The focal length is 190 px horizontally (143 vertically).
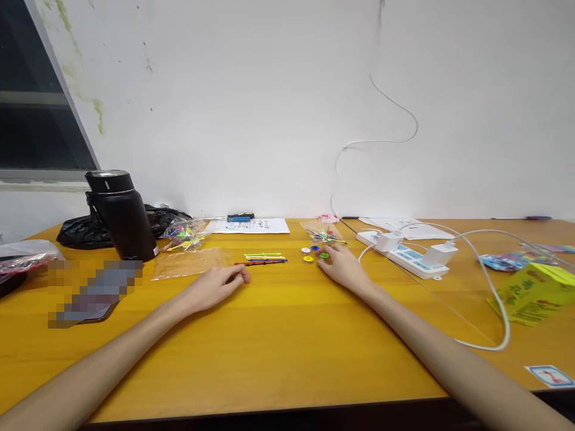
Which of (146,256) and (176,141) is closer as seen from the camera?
(146,256)

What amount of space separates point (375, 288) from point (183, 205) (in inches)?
25.53

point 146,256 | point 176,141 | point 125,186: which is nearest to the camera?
point 125,186

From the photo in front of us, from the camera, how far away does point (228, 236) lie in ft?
1.857

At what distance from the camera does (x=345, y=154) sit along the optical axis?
663 millimetres

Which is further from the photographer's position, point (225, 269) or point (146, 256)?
point (146, 256)

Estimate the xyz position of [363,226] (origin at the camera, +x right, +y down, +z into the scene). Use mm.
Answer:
(274, 53, 760)

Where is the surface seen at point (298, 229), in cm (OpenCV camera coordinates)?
(3.3, 6.5, 65.8)

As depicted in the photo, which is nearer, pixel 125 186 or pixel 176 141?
pixel 125 186

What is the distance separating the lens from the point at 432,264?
50.2 cm

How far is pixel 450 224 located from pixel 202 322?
107.7 cm

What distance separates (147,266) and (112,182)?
253 millimetres

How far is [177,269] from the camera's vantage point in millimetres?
392

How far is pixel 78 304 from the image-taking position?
14.57 inches

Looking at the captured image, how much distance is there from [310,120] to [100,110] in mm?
591

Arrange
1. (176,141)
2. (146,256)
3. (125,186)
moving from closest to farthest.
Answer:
(125,186) < (146,256) < (176,141)

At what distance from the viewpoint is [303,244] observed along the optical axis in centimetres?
57.2

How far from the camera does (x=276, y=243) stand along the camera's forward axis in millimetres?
557

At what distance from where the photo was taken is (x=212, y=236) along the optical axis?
0.554 meters

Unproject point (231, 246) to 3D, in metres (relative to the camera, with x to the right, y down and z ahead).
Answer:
(-0.160, 0.117, 0.513)

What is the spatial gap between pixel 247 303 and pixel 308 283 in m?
0.140

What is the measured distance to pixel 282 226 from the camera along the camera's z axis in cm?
66.7

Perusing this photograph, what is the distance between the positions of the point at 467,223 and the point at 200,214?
44.76 inches
